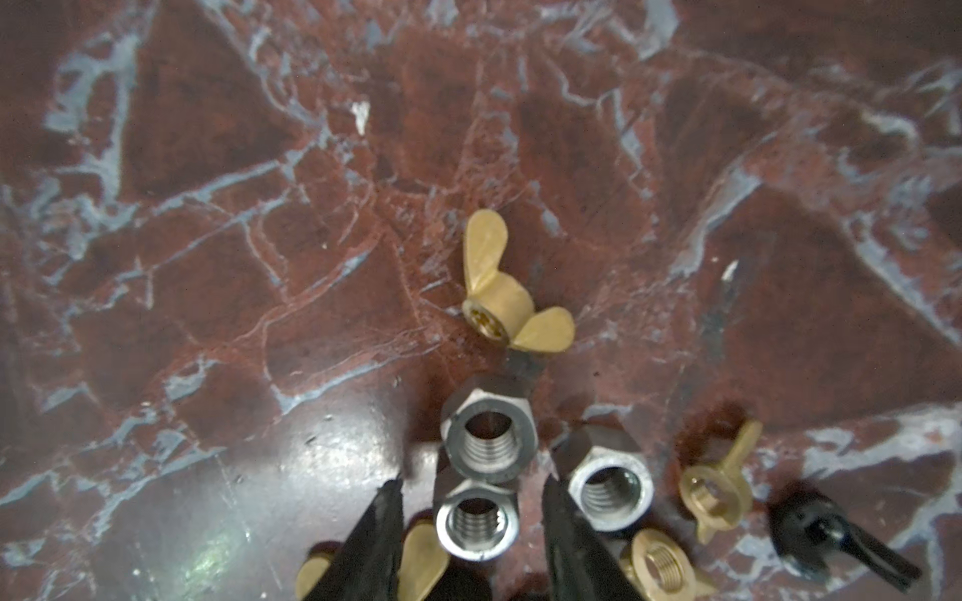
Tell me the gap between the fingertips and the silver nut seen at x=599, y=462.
Right now, the silver nut seen at x=599, y=462 is 0.04m from the gripper tips.

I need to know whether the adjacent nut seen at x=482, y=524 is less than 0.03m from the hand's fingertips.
yes

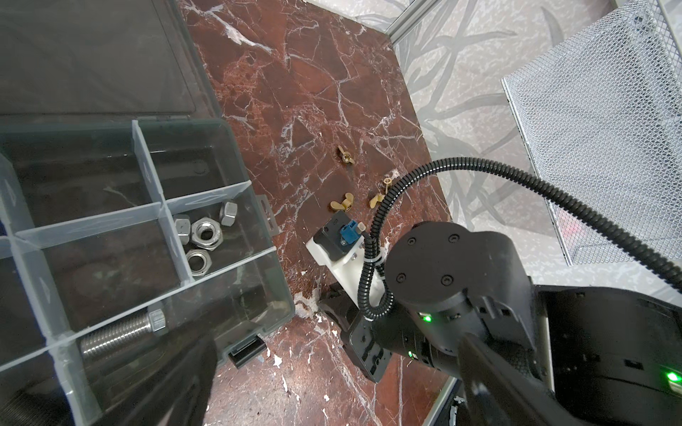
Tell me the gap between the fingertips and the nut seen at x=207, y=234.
Right now, the nut seen at x=207, y=234 is 0.19m from the gripper tips.

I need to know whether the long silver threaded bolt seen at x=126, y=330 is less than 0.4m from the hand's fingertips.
yes

